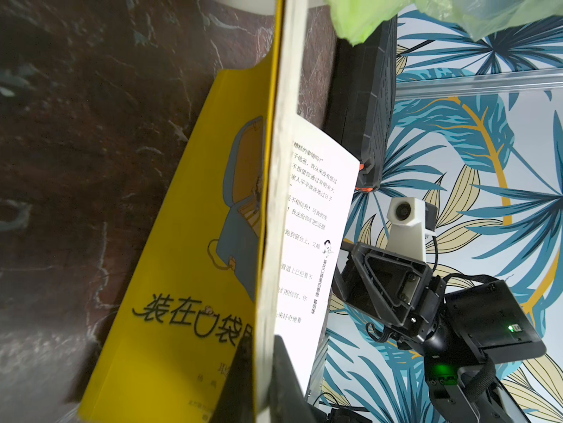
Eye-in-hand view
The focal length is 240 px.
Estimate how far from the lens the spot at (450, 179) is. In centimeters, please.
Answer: Roughly 69.4 cm.
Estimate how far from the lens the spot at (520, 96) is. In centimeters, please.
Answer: Roughly 65.3 cm.
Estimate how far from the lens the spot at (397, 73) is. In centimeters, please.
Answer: Roughly 69.6 cm.
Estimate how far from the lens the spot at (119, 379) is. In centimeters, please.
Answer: Roughly 11.6 cm.
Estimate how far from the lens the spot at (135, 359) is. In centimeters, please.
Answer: Roughly 11.8 cm.
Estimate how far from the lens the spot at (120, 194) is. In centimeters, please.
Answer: Roughly 12.1 cm.
